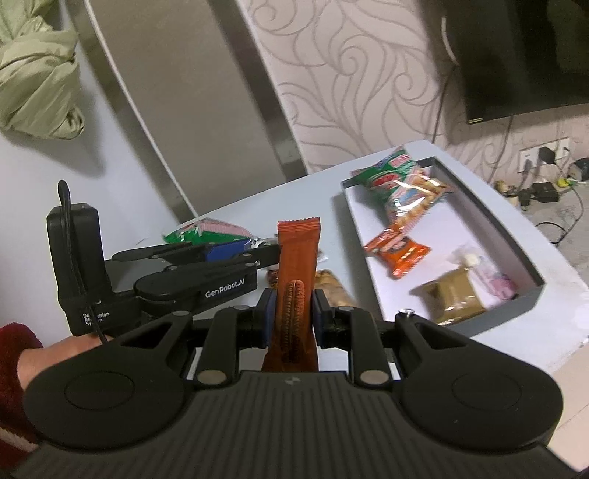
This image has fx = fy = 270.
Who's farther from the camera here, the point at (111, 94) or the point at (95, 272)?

The point at (111, 94).

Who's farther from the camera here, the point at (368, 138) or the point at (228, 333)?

The point at (368, 138).

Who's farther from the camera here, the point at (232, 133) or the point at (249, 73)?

The point at (232, 133).

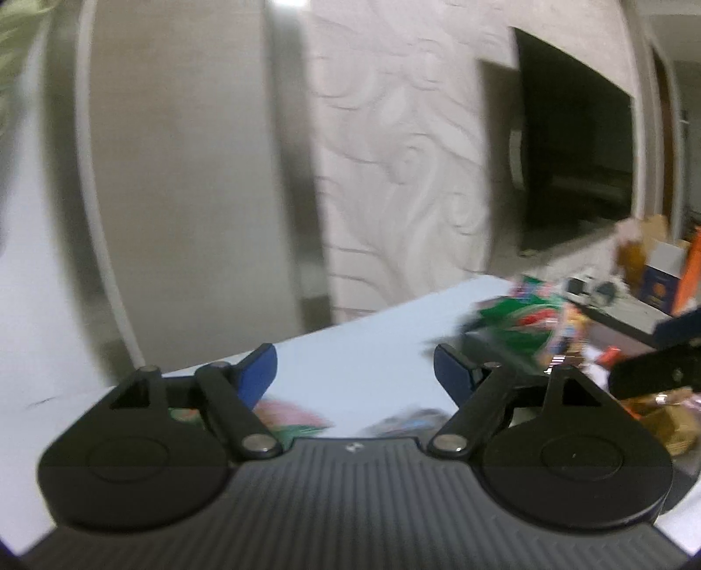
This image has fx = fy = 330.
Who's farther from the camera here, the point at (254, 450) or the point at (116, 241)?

The point at (116, 241).

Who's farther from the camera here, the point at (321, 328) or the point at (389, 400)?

The point at (321, 328).

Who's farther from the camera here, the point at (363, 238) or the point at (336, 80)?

The point at (363, 238).

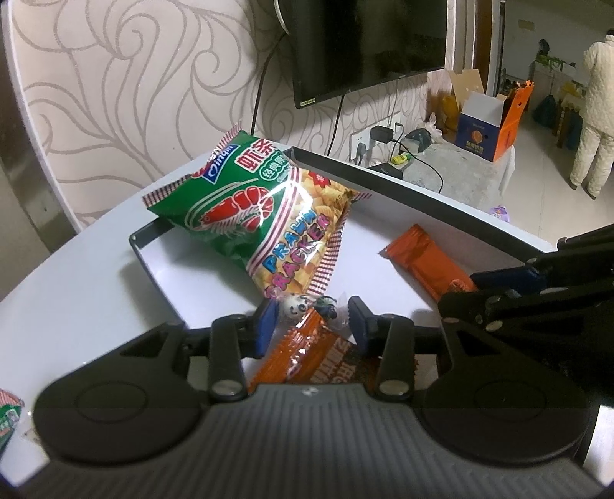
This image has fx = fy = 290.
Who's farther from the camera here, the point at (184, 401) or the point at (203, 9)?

The point at (203, 9).

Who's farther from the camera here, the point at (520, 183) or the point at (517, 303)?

The point at (520, 183).

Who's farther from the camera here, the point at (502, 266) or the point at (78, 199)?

The point at (78, 199).

